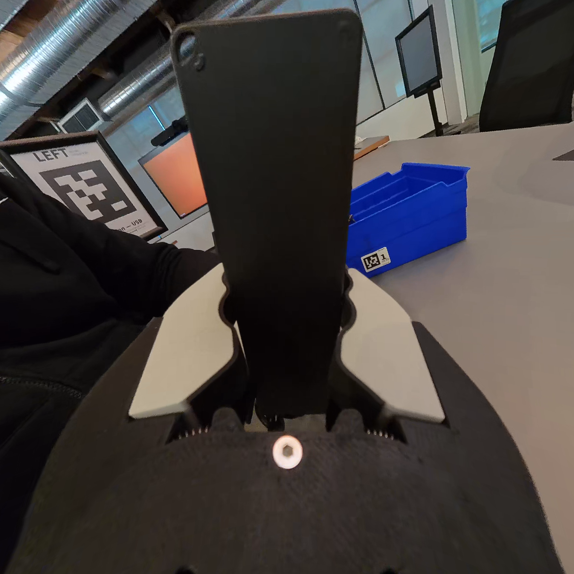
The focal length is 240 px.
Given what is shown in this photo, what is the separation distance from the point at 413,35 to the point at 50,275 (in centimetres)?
196.0

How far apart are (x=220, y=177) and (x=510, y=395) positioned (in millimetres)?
247

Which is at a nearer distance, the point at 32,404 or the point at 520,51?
the point at 32,404

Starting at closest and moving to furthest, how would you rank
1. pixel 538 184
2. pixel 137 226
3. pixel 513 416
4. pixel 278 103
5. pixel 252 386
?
1. pixel 278 103
2. pixel 252 386
3. pixel 513 416
4. pixel 538 184
5. pixel 137 226

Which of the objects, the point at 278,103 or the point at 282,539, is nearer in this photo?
the point at 282,539

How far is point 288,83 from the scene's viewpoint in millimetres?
64

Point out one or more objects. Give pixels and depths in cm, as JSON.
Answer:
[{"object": "blue bin", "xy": [413, 217], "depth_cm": 33.9}, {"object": "orange screen", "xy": [177, 174], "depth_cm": 358.0}, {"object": "framed marker sign", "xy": [84, 186], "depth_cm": 63.5}]

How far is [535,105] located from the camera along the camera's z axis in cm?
85.4

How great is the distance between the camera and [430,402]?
63mm

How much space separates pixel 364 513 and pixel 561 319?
281 mm

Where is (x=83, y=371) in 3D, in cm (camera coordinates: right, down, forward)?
(-21.0, 8.7, 24.9)

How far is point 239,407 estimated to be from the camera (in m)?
0.22

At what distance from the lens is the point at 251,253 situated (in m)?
0.09

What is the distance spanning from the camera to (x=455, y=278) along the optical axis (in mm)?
308

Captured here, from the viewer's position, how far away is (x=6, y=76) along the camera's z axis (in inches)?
98.11

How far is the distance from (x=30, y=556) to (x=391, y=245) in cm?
39.4

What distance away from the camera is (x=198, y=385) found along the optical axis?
2.58 inches

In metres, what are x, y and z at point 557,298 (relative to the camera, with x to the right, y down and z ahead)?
(0.253, 0.010, 0.225)
